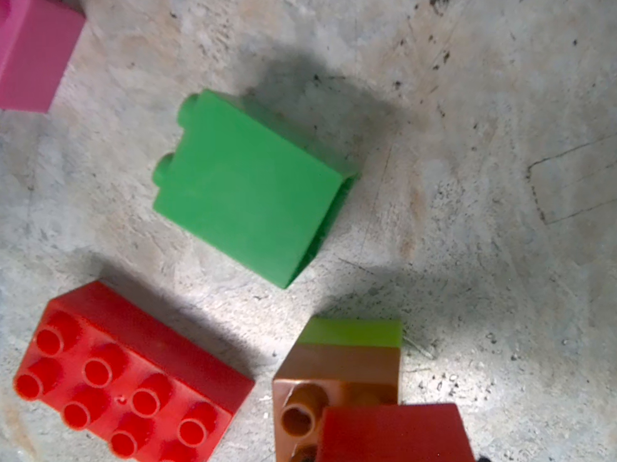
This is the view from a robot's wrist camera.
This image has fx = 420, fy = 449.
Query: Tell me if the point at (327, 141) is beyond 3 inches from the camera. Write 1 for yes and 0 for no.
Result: 1
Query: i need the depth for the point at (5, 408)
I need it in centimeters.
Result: About 17.6 centimeters.
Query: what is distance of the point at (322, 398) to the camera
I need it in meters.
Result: Its depth is about 0.106 meters.
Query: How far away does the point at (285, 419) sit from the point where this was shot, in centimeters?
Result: Estimated at 10.7 centimeters.
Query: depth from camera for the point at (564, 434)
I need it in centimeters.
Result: Somewhere near 13.0 centimeters.
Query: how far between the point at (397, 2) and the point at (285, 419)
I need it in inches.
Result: The distance is about 4.4 inches.
